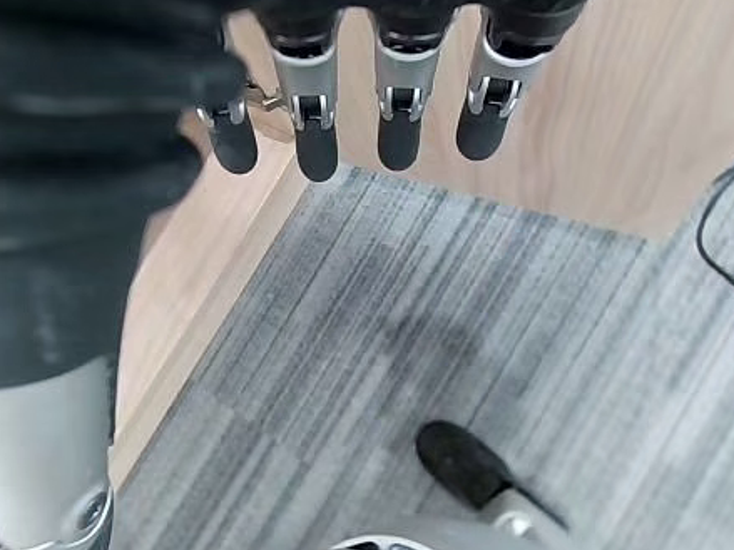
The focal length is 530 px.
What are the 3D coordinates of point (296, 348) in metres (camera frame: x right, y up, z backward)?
(-0.088, -0.091, -0.643)

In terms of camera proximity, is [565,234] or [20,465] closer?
[20,465]

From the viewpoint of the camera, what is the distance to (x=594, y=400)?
22.95 inches

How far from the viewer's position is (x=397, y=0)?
82mm

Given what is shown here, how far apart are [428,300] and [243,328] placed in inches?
9.26

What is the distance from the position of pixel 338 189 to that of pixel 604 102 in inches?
14.17

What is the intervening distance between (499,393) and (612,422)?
112 mm

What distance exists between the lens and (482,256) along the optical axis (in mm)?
636

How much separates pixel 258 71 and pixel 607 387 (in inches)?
18.67

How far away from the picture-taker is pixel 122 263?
59 millimetres

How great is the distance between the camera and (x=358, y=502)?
23.19 inches

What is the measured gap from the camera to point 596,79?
1.207ft

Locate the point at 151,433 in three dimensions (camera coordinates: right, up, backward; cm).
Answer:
(-27.4, -20.2, -63.7)

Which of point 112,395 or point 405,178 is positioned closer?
point 112,395

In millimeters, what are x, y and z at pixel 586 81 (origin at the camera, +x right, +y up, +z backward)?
(142, 127, -371)

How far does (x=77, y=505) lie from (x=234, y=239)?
0.553 meters

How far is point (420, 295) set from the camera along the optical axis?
0.636m

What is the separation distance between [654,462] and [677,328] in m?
0.139

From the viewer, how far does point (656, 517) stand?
0.549 meters

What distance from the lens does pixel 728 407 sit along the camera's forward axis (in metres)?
0.567
